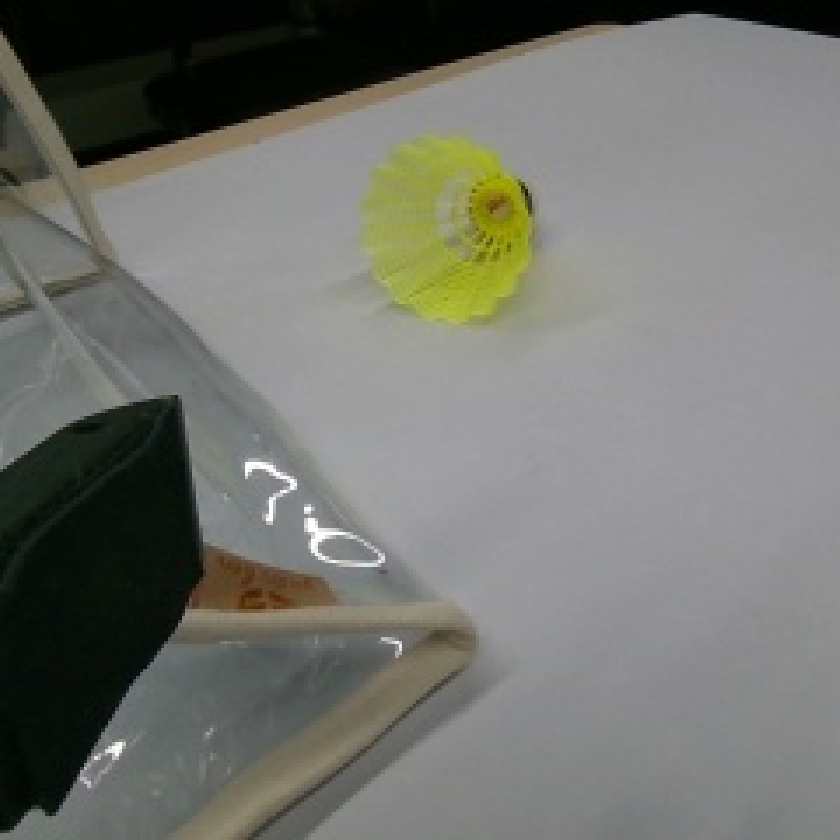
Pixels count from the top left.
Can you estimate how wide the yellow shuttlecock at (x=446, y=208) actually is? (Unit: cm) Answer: about 6.3 cm
